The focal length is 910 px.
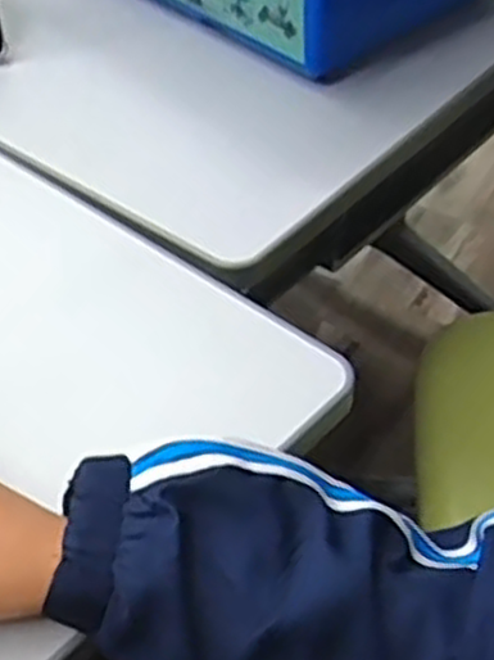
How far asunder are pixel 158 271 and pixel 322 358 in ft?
0.447

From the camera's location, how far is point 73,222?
2.119 ft

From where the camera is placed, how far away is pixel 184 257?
0.615 m

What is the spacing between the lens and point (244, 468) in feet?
1.462

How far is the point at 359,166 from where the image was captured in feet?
2.557

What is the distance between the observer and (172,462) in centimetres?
43.7

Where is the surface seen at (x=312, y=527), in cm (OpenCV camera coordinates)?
(3.1, 9.5, 43.7)

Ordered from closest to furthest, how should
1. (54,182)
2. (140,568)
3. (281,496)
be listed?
(140,568), (281,496), (54,182)

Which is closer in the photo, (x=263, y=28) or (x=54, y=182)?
(x=54, y=182)

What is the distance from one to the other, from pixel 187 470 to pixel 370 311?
101.2cm

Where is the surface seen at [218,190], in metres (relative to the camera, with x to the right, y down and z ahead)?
(-0.025, -0.118, 0.789)

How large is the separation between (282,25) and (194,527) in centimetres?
45.5

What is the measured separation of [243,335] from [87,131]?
300 millimetres

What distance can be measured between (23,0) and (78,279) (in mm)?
388

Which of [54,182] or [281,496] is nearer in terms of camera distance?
[281,496]

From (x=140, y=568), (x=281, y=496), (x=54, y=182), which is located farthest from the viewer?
(x=54, y=182)

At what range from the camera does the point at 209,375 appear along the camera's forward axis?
605mm

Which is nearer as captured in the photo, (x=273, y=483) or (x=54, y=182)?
(x=273, y=483)

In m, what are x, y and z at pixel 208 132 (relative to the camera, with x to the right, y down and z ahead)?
(-0.033, -0.161, 0.762)

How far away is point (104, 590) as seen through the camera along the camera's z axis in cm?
39.5

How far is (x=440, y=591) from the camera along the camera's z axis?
1.422 ft

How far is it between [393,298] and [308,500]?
99.6cm

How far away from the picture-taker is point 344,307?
1421mm
